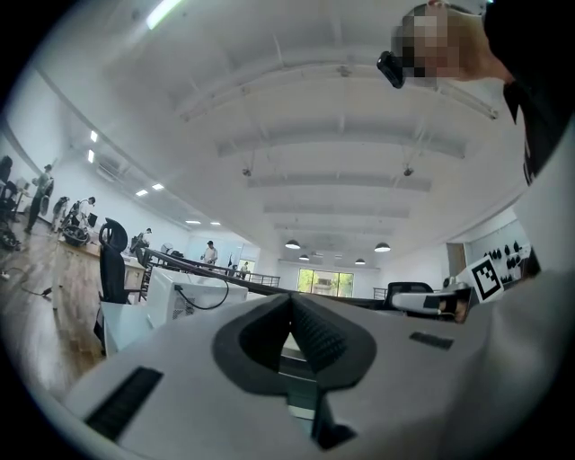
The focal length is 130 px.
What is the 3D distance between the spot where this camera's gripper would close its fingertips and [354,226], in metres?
5.841

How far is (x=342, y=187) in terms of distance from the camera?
3.590 m

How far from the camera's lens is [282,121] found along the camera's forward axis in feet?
6.939

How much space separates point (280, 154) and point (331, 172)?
52.86 inches

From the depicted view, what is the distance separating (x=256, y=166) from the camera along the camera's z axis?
335.7 cm

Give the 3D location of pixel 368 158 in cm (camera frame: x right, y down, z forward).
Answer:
(182.0, -157.4, 257.2)

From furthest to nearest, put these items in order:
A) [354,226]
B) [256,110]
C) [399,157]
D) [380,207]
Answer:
[354,226] > [380,207] > [399,157] > [256,110]

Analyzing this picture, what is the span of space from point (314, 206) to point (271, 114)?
3283 millimetres

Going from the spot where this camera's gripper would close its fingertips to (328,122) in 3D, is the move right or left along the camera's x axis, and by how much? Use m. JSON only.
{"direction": "right", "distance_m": 0.728}

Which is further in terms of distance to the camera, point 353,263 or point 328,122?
point 353,263

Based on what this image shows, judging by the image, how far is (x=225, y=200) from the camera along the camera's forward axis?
340.2 cm

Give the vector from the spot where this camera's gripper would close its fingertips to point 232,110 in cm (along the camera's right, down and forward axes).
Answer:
(-99.6, -218.8, 176.1)

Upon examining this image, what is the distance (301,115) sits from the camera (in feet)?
6.416

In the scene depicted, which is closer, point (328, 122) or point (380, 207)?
point (328, 122)

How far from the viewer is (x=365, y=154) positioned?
8.149 ft

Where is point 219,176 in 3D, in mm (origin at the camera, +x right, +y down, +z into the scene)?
(-1702, -1318, 3086)

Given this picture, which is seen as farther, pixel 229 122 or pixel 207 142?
pixel 207 142

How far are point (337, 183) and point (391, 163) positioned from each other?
141.6cm

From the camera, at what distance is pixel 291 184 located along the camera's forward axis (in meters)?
3.708

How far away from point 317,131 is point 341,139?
48.8cm

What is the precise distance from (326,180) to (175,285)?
3735mm

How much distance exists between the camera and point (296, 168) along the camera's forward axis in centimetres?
331.7

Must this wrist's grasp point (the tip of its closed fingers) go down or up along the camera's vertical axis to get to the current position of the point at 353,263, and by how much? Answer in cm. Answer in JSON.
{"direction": "down", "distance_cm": 162.0}

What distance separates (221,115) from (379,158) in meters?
3.374

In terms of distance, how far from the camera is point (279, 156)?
2.993 meters

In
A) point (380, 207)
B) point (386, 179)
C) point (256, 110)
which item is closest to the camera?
point (256, 110)

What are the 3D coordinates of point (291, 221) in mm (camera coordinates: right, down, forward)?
(178, -315, 5781)
